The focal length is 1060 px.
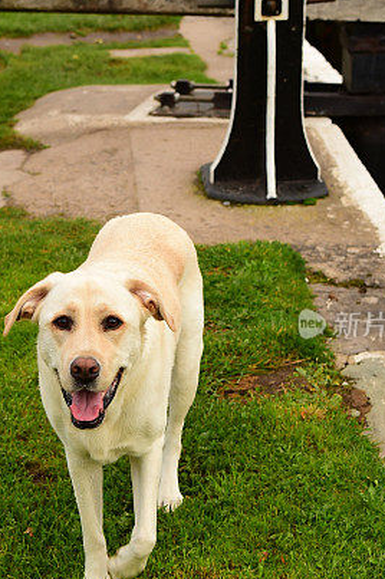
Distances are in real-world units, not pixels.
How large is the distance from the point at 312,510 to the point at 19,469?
1201 millimetres

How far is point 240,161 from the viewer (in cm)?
708

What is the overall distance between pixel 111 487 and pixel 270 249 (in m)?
2.32

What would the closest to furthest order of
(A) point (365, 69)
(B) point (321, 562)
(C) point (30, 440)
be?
(B) point (321, 562), (C) point (30, 440), (A) point (365, 69)

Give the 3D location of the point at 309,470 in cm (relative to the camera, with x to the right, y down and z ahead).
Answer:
(46, 71, 417)

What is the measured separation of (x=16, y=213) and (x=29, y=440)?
2892 millimetres

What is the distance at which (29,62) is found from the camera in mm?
11466

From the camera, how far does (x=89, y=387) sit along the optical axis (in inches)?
116

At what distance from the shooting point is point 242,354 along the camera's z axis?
16.9ft

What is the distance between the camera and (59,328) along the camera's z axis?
303cm

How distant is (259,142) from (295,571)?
3893 mm

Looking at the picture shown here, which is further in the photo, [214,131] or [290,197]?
[214,131]

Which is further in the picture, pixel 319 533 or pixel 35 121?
pixel 35 121

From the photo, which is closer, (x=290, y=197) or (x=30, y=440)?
(x=30, y=440)

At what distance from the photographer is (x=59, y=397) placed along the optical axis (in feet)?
10.7

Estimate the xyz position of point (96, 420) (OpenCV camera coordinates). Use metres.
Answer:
(-0.27, 0.37, 2.99)

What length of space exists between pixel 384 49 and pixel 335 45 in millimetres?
8249

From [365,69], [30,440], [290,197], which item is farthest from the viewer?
[365,69]

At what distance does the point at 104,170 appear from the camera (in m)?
7.67

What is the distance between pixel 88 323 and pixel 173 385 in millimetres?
1102

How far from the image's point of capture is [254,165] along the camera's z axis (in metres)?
7.08

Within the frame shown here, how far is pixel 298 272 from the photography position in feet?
19.6

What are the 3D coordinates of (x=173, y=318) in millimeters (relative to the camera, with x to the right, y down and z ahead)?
(-59, 87, 3220)
